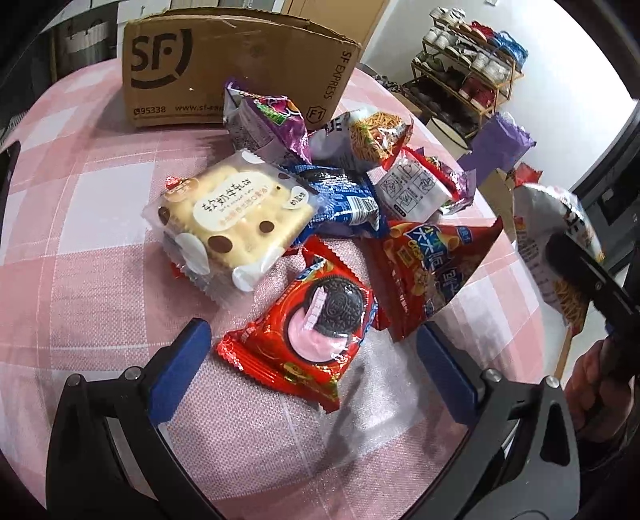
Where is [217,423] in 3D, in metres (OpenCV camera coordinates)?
(-0.053, 0.089, 0.107)

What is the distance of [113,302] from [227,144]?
185mm

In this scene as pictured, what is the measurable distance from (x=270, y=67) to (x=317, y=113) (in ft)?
0.267

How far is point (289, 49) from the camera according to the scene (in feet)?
0.555

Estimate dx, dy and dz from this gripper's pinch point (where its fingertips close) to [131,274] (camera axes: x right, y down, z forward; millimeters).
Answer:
(-124, -25, 5)

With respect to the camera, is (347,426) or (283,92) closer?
(347,426)

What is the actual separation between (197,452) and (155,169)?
0.731ft

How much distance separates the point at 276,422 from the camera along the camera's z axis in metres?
0.118

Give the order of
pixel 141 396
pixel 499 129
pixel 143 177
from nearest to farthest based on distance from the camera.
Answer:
pixel 141 396, pixel 143 177, pixel 499 129

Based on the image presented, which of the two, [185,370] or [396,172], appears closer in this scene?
[185,370]

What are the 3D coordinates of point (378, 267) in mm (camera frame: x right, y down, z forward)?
(52, 6, 199)

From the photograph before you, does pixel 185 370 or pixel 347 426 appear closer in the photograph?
pixel 185 370

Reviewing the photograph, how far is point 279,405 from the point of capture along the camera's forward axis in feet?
0.409

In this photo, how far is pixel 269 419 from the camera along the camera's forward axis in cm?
11.8

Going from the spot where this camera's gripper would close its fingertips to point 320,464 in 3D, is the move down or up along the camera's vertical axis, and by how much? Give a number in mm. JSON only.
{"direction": "down", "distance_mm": 85}

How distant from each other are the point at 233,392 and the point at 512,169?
223.9cm

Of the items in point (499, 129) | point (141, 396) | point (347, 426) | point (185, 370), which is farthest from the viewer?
point (499, 129)

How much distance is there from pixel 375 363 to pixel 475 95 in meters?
2.205

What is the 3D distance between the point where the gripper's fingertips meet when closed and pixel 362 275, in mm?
76

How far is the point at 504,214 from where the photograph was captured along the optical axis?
1.328 m

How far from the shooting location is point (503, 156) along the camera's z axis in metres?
1.322

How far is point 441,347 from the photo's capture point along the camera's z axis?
3.40 inches

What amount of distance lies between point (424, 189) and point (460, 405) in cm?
18.9

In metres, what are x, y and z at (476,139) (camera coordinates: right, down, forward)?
(1.275, -0.948, 1.477)

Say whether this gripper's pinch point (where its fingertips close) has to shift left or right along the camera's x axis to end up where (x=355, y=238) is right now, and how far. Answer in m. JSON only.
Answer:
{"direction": "right", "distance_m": 0.034}

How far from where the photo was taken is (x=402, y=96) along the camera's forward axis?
72.36 inches

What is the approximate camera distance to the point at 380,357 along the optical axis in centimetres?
16.0
